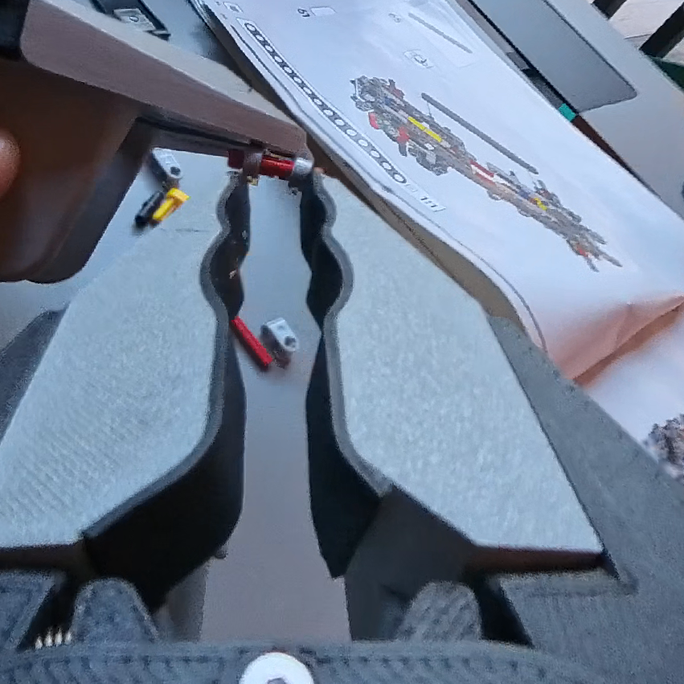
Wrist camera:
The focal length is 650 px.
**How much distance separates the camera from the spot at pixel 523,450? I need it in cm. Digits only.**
8.0

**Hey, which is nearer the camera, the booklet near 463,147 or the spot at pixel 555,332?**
spot at pixel 555,332

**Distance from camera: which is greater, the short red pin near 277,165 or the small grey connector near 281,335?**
small grey connector

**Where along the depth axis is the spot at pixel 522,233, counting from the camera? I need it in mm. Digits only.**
297

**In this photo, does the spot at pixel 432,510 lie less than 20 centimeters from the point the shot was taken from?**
Yes

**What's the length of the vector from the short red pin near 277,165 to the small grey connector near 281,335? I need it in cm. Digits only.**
10.0

